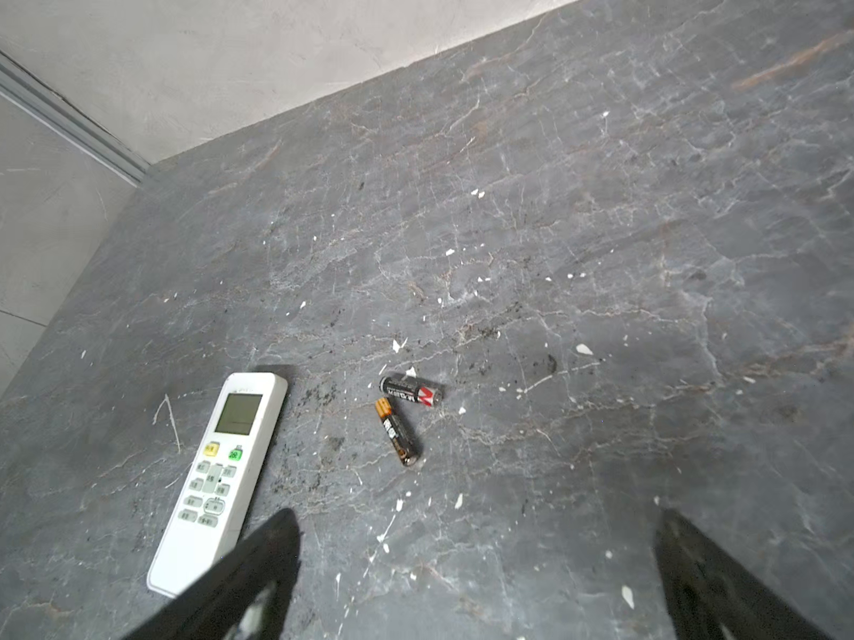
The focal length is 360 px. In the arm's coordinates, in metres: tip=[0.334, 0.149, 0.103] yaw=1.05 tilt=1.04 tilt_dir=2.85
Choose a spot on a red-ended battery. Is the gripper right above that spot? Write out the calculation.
Red-ended battery: at (407, 390)
Where the gripper would land: (547, 532)
Gap right in the picture ≈ -0.078 m
Gap up in the picture ≈ 0.073 m
Picture right, in the arm's axes = (cos(yaw), sin(yaw)) = (cos(1.05), sin(1.05)) = (0.498, 0.867)
Picture up, in the arm's axes = (-sin(yaw), cos(yaw)) = (-0.867, 0.498)
Move = gap right × picture right + gap up × picture up = -0.078 × (0.498, 0.867) + 0.073 × (-0.867, 0.498) = (-0.102, -0.031) m
Target = tip + move = (0.334, 0.149) + (-0.102, -0.031) = (0.232, 0.118) m
Length of the move = √((-0.102)² + (-0.031)²) = 0.107 m
Lined up (within 0.02 m)? 0.107 ≥ 0.02, so no
